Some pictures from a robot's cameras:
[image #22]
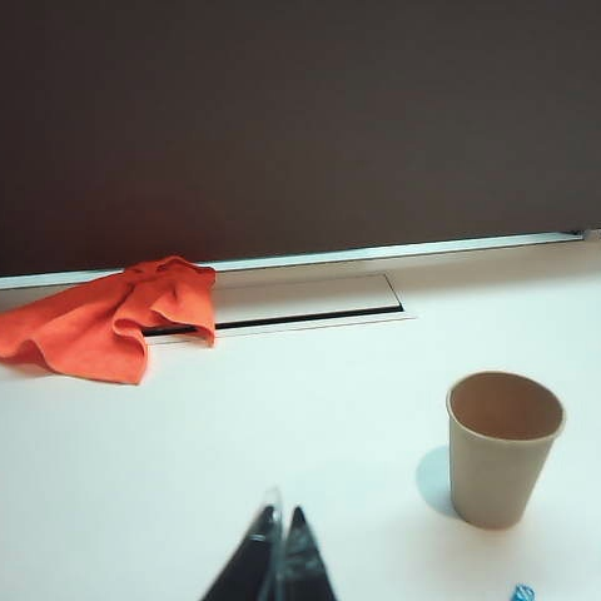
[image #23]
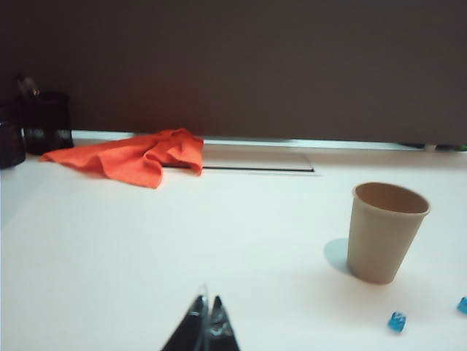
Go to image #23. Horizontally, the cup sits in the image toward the right.
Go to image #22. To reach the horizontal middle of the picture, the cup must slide left.
